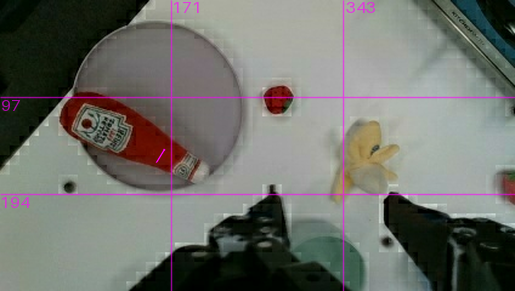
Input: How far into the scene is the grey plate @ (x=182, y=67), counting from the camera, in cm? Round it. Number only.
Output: 58
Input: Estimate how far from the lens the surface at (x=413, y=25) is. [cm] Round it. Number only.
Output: 58
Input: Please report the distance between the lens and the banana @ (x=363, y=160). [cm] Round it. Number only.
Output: 57
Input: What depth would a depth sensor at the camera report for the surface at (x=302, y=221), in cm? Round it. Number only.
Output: 57
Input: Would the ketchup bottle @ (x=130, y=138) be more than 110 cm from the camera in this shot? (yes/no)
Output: no
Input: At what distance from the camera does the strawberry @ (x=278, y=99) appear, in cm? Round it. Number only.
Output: 57
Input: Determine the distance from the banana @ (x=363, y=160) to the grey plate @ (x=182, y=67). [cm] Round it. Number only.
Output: 31
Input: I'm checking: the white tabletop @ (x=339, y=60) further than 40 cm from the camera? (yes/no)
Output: yes
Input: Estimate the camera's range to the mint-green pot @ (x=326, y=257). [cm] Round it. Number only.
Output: 57
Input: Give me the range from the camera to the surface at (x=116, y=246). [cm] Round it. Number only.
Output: 57
